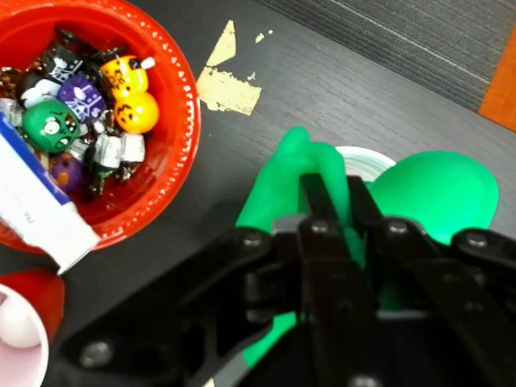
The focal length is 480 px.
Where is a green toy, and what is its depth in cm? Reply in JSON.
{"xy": [50, 120], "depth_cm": 29.6}
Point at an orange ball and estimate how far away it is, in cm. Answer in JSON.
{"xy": [137, 109], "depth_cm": 32.8}
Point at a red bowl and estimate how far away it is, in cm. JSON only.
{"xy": [4, 35], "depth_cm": 31.9}
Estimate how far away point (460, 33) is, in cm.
122.6
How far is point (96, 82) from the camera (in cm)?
32.5
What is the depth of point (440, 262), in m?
0.104
